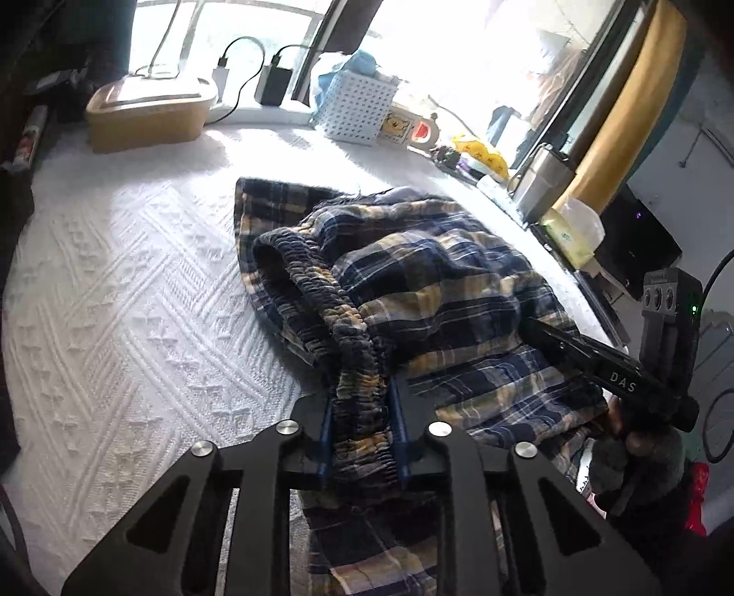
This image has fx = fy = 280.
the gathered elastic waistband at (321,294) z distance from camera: 116 millimetres.
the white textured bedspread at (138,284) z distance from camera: 124 millimetres.
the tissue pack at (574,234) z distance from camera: 399 millimetres.
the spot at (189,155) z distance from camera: 222 millimetres.
